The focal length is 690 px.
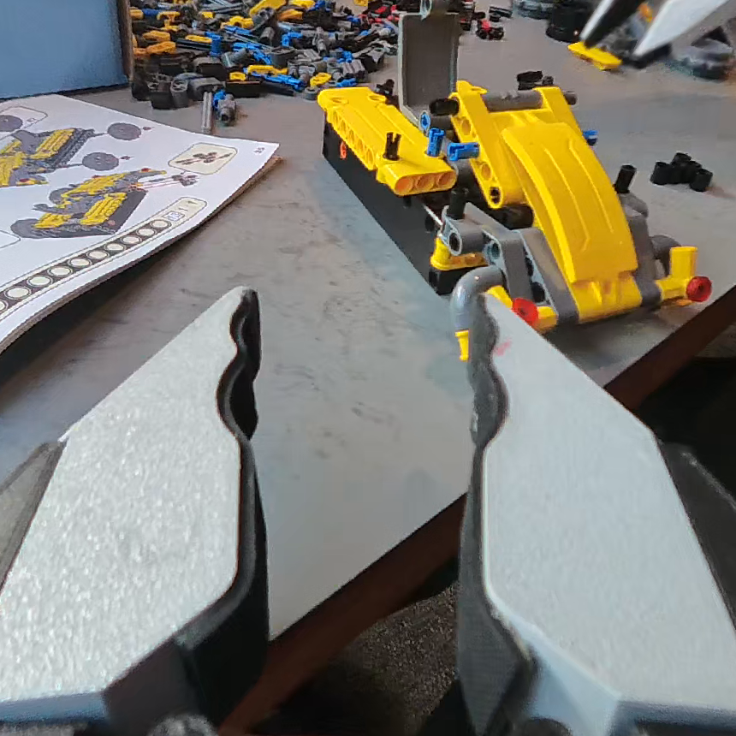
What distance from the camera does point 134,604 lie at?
7.1 centimetres

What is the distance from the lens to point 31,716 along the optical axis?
0.204 ft

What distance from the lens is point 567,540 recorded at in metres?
0.079

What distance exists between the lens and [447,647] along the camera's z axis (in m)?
0.268

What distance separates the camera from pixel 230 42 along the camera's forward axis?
0.386 metres
